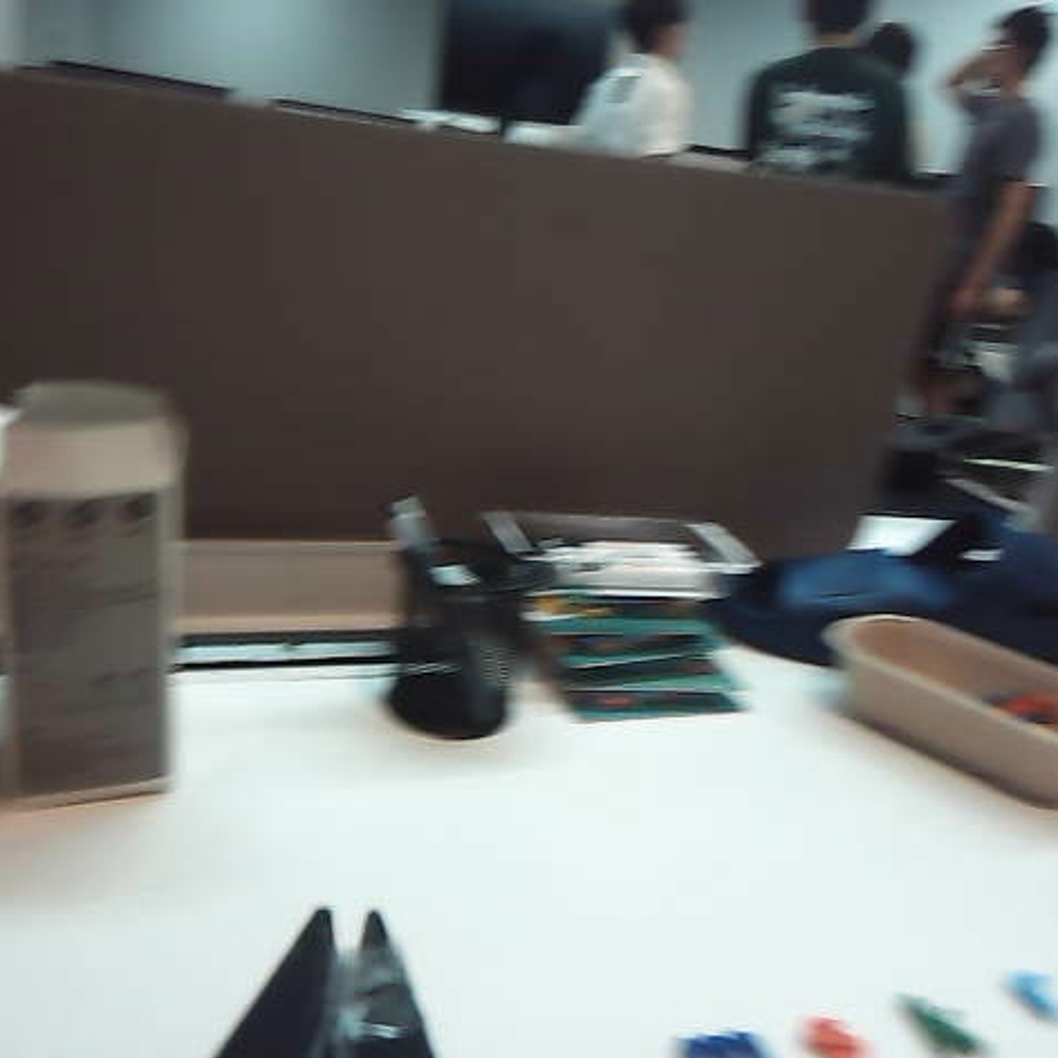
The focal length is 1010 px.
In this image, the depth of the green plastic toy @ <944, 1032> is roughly 430 mm.
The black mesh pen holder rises 97 mm from the table.
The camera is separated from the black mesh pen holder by 599 mm.
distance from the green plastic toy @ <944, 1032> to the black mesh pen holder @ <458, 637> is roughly 303 mm
